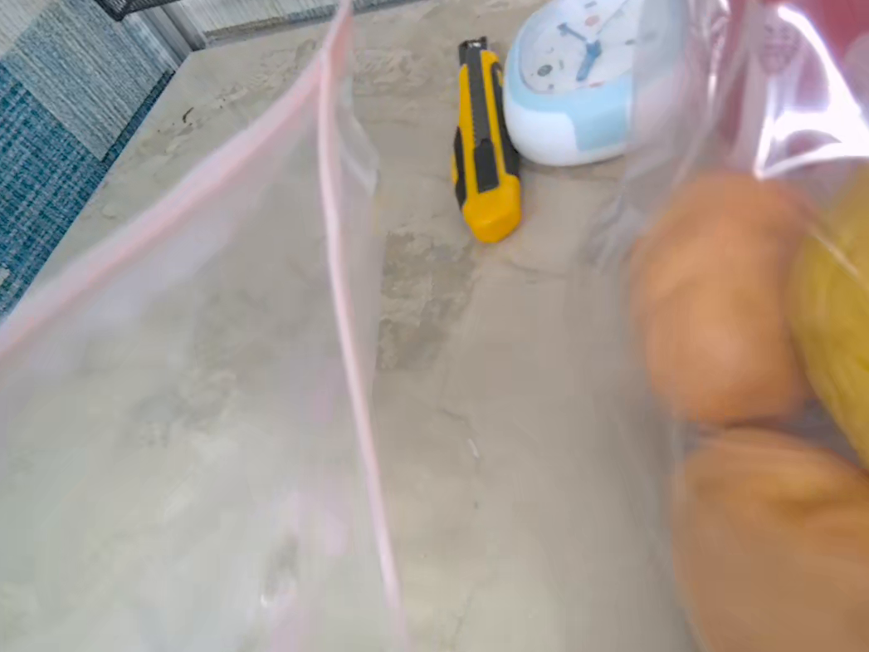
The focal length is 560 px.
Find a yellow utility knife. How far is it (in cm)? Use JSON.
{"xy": [485, 172], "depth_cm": 30.1}
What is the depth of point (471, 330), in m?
0.281
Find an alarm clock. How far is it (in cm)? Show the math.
Position in the image: (573, 54)
Opposite edges: (503, 79), (632, 65)
Size in the image = sqrt((632 - 503)^2 + (79 - 65)^2) = 130 px
Actual size ≈ 6.7 cm
Depth = focal length * actual size / size in the image = 560 * 6.7 / 130 = 28.9 cm
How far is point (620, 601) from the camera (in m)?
0.199
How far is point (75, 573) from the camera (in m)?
0.314
